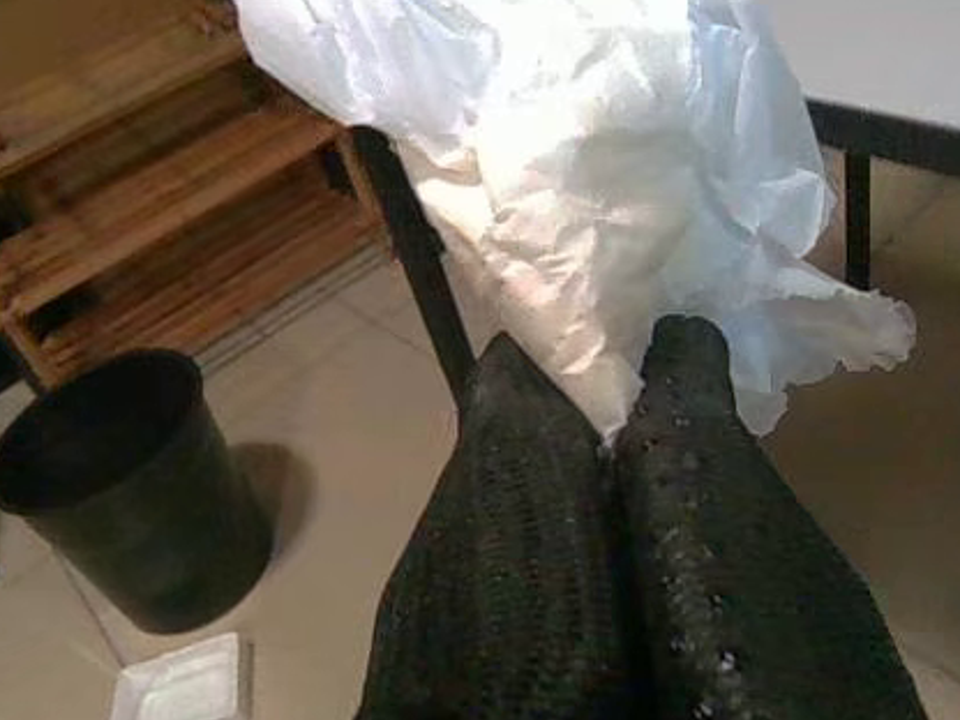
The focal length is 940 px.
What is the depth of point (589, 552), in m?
0.06
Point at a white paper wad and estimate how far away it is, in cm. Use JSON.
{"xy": [596, 114], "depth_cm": 8.2}
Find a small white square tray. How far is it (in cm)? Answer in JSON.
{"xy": [185, 693], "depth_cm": 98.4}
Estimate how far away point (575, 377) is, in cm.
8.3
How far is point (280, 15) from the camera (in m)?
0.09
